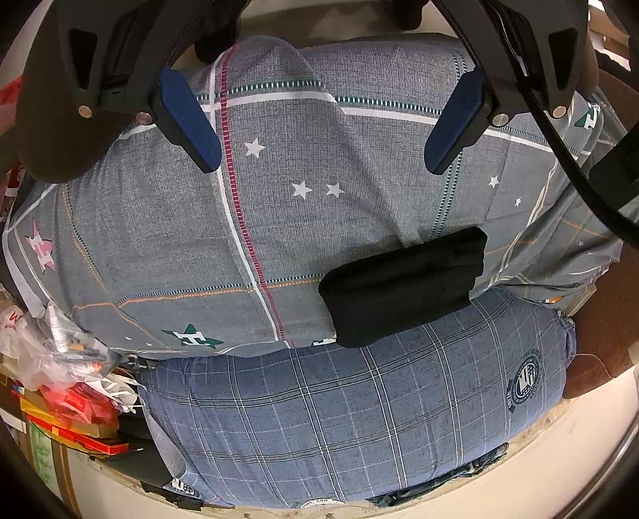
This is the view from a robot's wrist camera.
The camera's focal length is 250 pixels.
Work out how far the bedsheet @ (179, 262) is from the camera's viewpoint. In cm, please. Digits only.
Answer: 24.5
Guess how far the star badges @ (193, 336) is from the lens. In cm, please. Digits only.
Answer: 35.4
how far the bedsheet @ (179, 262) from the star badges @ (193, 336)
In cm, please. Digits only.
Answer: 18.4
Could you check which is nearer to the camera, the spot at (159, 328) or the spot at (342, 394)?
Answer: spot at (159, 328)
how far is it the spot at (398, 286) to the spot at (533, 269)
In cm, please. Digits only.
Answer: 47.9
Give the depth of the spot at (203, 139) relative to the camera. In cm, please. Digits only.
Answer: 8.7
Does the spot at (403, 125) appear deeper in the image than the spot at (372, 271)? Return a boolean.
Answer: False
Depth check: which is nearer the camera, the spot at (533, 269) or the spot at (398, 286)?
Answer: spot at (398, 286)
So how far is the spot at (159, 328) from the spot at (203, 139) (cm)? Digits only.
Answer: 38.0
